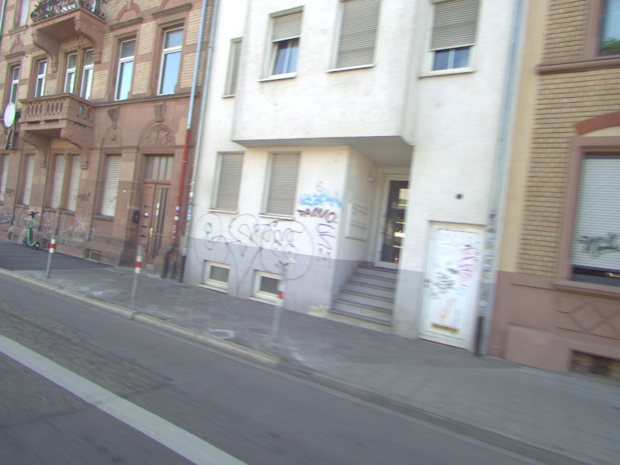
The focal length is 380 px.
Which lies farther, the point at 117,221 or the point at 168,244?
the point at 117,221

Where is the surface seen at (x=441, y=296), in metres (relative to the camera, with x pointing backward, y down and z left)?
(-6.88, 1.11, -2.36)

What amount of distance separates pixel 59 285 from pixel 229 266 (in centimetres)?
357

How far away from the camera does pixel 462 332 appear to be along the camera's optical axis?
262 inches

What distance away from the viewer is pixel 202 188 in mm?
9840

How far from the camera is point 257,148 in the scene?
8927 millimetres

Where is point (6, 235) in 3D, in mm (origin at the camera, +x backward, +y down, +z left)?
(-14638, 98, 11786)

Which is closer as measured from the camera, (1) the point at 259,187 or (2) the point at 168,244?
(1) the point at 259,187

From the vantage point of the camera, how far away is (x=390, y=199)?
10.4 m

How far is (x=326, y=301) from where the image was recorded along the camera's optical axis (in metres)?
7.79

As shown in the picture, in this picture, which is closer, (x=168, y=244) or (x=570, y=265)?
(x=570, y=265)

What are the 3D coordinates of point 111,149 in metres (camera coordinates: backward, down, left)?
(-11.90, -2.49, 6.20)

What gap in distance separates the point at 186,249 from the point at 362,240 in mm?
4522

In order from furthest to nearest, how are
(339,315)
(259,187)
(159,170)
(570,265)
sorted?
(159,170) → (259,187) → (339,315) → (570,265)

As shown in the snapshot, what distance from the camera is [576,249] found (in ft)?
19.8

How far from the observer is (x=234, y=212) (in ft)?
30.6

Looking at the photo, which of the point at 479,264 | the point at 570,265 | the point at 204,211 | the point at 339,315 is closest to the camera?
the point at 570,265

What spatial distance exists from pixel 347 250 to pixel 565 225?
3.89m

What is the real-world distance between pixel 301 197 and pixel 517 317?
15.1ft

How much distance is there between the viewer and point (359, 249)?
8.76m

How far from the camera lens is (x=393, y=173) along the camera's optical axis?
921cm

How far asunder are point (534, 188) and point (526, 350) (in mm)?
2459

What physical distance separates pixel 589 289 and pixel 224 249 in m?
7.18
